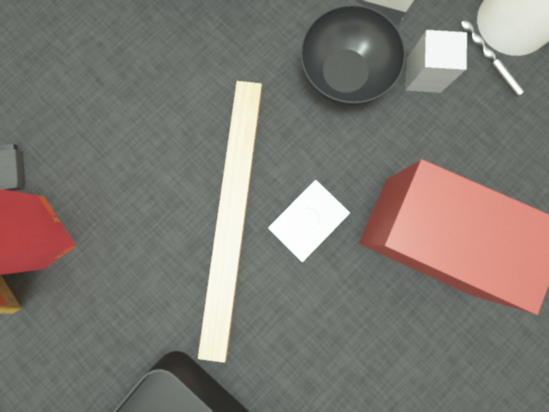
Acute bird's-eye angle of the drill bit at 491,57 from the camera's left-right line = 57°
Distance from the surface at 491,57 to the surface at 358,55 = 12.8 cm
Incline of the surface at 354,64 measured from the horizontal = 0°
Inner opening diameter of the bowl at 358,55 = 9.1 cm
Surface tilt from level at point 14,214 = 90°
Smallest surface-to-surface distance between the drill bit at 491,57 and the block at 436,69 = 3.6 cm
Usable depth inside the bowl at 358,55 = 2.9 cm
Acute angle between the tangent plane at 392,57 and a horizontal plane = 55°
